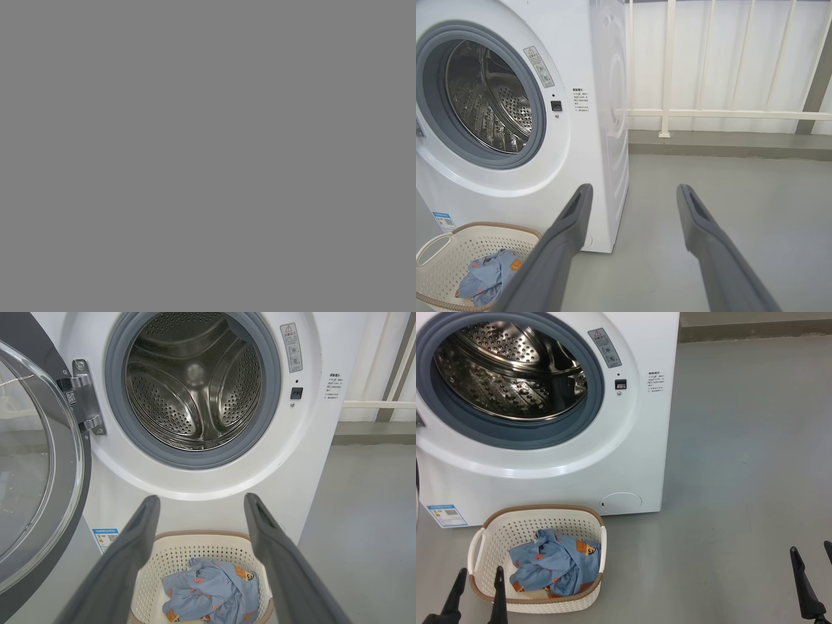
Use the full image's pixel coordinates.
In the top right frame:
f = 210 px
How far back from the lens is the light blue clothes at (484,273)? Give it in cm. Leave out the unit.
48.0
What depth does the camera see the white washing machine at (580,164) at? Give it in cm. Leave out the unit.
49.0
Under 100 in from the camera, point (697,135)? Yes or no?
Yes.
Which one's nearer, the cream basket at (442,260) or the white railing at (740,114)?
cream basket
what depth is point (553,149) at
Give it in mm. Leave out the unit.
503
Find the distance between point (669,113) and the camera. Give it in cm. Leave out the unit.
124.7
